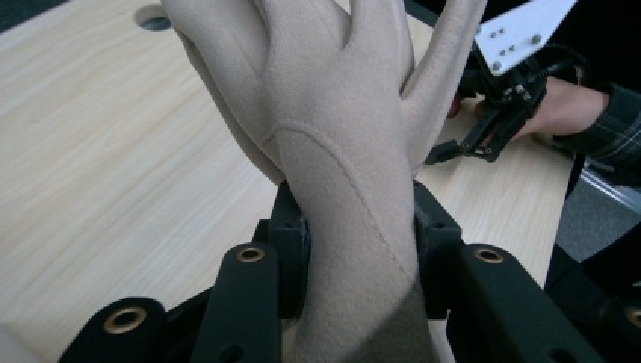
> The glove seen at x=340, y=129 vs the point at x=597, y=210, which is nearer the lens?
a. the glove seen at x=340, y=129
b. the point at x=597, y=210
a.
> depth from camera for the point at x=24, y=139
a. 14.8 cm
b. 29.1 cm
b.
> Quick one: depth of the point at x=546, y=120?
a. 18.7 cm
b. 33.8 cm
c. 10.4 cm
b.
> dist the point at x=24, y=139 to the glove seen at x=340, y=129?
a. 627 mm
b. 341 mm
b.
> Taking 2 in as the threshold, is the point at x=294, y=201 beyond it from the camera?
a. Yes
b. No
a.
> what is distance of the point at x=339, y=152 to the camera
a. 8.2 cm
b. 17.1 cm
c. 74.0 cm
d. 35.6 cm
a.
